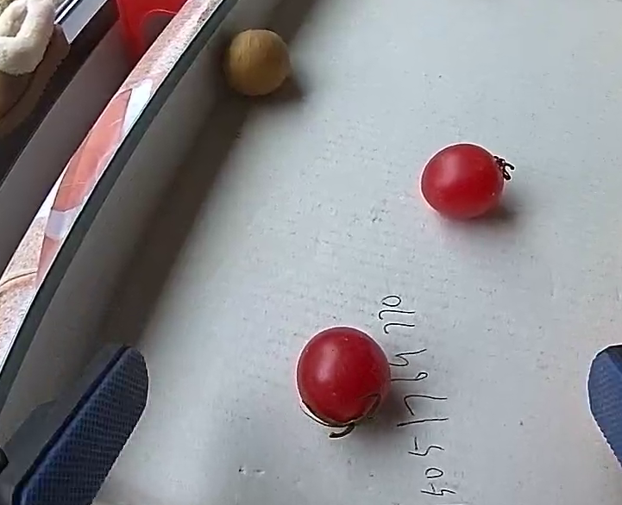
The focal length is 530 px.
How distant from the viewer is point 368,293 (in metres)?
0.153

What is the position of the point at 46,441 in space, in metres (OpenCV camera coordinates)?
(-0.045, 0.033, 0.078)

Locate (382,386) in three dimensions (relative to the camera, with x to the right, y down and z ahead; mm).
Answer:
(17, 33, 126)

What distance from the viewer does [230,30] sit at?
0.611 ft

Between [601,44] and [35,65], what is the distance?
76.8 centimetres

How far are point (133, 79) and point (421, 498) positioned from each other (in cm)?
19.3

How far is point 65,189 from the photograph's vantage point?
18.4cm

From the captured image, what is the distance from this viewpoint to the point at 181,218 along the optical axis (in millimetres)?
170

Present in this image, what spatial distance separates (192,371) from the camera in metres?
0.145

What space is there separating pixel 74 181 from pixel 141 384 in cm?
10.6

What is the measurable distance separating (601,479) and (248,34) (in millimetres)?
182

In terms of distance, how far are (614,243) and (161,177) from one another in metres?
0.151

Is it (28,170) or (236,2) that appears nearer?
(236,2)

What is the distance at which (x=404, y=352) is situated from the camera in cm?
14.4

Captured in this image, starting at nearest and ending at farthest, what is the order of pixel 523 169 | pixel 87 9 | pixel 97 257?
pixel 97 257 < pixel 523 169 < pixel 87 9

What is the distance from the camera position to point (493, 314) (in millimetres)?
148

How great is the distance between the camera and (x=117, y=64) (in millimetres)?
931

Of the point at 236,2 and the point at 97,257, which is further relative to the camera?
the point at 236,2

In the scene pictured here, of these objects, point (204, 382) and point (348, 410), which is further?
point (204, 382)

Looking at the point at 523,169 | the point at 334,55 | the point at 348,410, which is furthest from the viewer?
the point at 334,55

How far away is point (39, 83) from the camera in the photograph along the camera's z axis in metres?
0.728

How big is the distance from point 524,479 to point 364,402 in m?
0.050

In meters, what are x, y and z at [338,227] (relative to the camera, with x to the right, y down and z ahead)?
(0.009, -0.008, 0.165)
